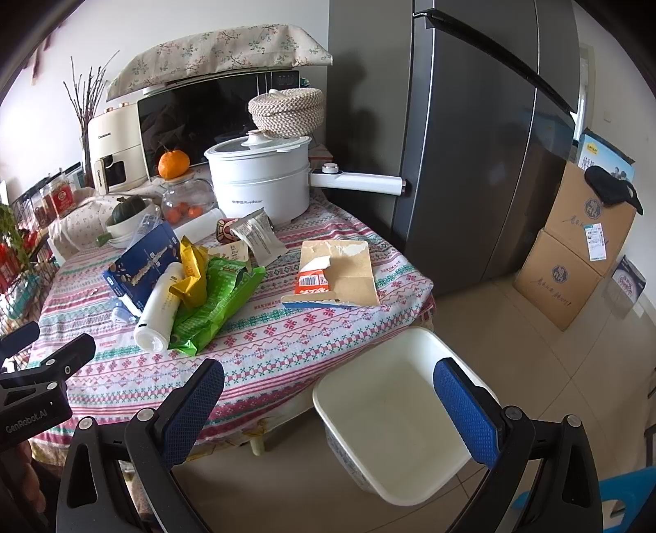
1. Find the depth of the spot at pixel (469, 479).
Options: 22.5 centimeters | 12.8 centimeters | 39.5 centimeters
39.5 centimeters
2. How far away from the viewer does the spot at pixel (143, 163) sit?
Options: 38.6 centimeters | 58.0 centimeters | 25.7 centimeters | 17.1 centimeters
58.0 centimeters
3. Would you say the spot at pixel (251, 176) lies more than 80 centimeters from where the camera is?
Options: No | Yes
No
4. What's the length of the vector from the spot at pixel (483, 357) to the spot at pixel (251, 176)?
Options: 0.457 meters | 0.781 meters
0.781 meters
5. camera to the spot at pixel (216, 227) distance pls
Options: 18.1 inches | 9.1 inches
18.1 inches
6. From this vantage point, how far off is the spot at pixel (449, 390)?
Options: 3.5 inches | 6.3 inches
3.5 inches
